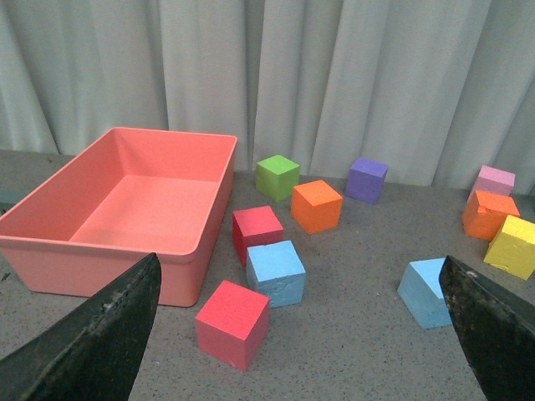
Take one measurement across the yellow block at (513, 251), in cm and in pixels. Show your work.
Actual size ≈ 8.1 cm
Edge pixels: (506, 270), (527, 221)
Size in the image = √((527 - 506)² + (270 - 221)²) = 53 px
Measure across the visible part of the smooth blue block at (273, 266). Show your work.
Actual size ≈ 8.0 cm
Edge pixels: (270, 244), (281, 306)
Size in the image = √((281 - 270)² + (306 - 244)²) = 63 px
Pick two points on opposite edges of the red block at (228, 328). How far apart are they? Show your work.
Actual size ≈ 8.2 cm
Edge pixels: (214, 357), (248, 289)
Size in the image = √((248 - 214)² + (357 - 289)²) = 76 px
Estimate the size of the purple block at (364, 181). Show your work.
Actual size ≈ 8.0 cm
Edge pixels: (360, 199), (371, 159)
Size in the image = √((371 - 360)² + (199 - 159)²) = 41 px
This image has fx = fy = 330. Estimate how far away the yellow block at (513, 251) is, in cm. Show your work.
Distance from the camera = focal length · actual size / size in the image = 330 · 8.1 / 53 = 50.4 cm
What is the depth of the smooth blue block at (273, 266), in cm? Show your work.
Distance from the camera = focal length · actual size / size in the image = 330 · 8.0 / 63 = 41.9 cm
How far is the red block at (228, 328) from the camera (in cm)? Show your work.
Distance from the camera = focal length · actual size / size in the image = 330 · 8.2 / 76 = 35.6 cm
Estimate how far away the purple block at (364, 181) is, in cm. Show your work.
Distance from the camera = focal length · actual size / size in the image = 330 · 8.0 / 41 = 64.4 cm
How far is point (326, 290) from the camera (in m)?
0.460
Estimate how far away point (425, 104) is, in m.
0.616
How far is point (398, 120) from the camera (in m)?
0.643
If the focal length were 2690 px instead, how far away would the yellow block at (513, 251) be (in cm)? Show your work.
Distance from the camera = focal length · actual size / size in the image = 2690 · 8.1 / 53 = 411.1 cm
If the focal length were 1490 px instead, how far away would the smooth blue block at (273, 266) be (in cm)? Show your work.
Distance from the camera = focal length · actual size / size in the image = 1490 · 8.0 / 63 = 189.2 cm
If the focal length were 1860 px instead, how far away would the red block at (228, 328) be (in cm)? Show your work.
Distance from the camera = focal length · actual size / size in the image = 1860 · 8.2 / 76 = 200.7 cm
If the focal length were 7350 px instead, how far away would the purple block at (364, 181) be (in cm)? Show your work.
Distance from the camera = focal length · actual size / size in the image = 7350 · 8.0 / 41 = 1434.1 cm
